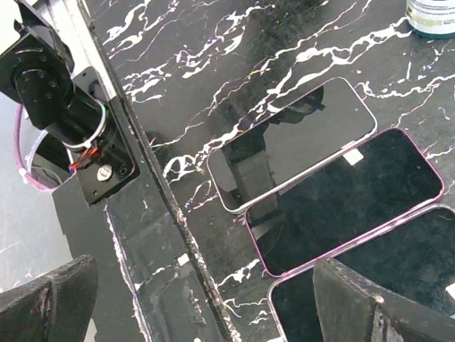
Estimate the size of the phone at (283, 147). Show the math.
Actual size ≈ 14.8 cm
Edge pixels: (216, 188), (361, 101)
Size in the image = √((361 − 216)² + (188 − 101)²) = 169 px
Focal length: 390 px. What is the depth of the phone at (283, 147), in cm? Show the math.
Depth = focal length × actual size ÷ size in the image = 390 × 14.8 ÷ 169 = 34.2 cm
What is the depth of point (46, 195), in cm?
46.4
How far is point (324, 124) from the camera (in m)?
0.34
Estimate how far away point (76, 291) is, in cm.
12.7
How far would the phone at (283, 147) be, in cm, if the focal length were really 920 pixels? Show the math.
Depth = focal length × actual size ÷ size in the image = 920 × 14.8 ÷ 169 = 80.6 cm
